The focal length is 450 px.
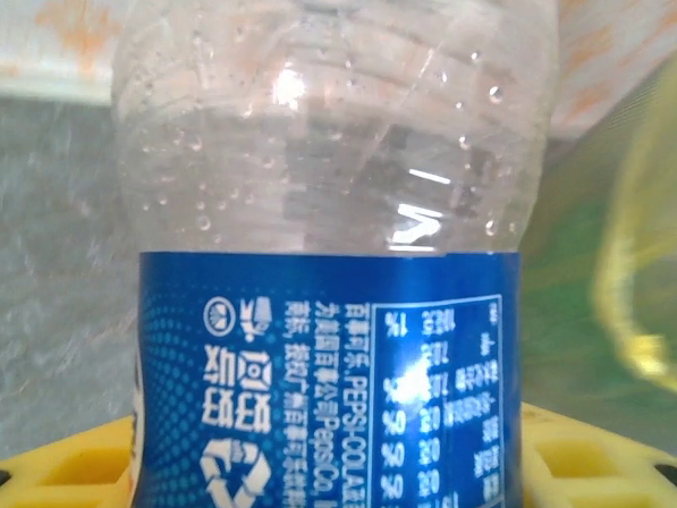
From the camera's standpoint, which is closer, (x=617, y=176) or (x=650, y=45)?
(x=617, y=176)

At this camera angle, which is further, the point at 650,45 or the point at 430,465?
the point at 650,45

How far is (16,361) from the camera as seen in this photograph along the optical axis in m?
0.26

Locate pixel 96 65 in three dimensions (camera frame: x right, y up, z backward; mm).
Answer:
(-206, 161, -375)

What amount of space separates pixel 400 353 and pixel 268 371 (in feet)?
0.05

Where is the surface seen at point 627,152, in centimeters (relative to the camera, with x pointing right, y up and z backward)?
(14.5, 5.1, -22.2)

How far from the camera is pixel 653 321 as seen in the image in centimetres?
20.9

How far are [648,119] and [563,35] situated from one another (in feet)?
1.02

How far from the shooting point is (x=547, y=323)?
281 millimetres

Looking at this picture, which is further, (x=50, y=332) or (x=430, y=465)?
(x=50, y=332)

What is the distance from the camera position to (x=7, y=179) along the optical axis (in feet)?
1.01

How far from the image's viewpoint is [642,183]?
208 mm

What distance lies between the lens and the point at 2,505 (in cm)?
5.6

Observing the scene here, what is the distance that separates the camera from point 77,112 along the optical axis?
1.144ft

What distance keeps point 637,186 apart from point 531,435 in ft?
0.62

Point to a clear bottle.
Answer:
(331, 262)

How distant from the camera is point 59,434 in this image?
254 millimetres

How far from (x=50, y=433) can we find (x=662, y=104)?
363mm
